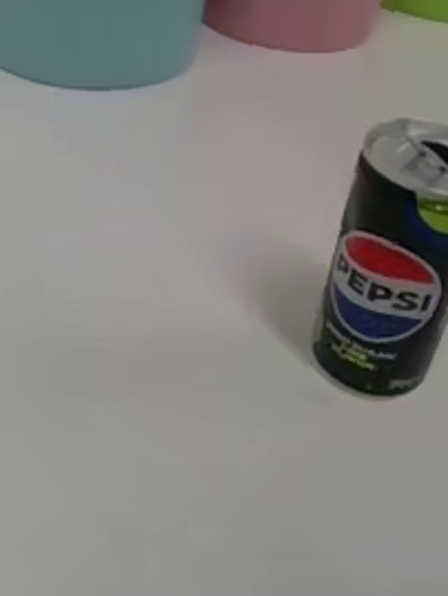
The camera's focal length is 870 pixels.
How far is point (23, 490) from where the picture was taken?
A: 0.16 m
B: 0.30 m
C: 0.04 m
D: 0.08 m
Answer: B: 0.30 m
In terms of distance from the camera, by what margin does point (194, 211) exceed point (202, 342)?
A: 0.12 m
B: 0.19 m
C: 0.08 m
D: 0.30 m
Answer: C: 0.08 m
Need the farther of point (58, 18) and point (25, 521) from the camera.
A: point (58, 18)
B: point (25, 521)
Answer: A: point (58, 18)
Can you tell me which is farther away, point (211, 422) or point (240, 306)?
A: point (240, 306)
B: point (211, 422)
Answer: A: point (240, 306)
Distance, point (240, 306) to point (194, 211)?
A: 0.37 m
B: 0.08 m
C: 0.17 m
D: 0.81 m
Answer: B: 0.08 m
